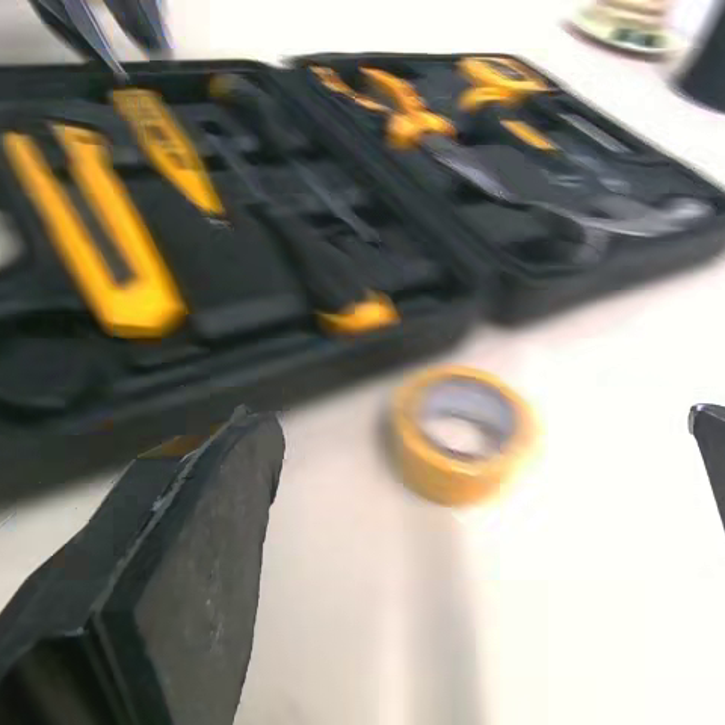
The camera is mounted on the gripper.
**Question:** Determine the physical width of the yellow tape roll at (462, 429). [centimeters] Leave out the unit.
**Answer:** 4.6

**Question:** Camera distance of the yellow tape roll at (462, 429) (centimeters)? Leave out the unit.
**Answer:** 20.5

